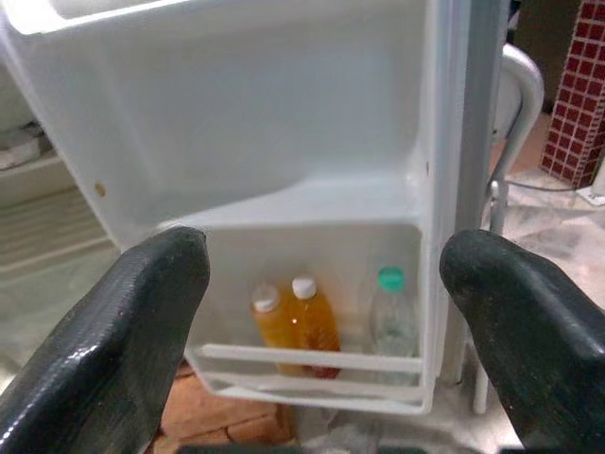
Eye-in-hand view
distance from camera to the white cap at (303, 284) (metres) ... 0.522
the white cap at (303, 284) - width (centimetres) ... 3.2
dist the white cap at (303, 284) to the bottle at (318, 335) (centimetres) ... 9.1
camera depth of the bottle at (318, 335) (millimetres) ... 560
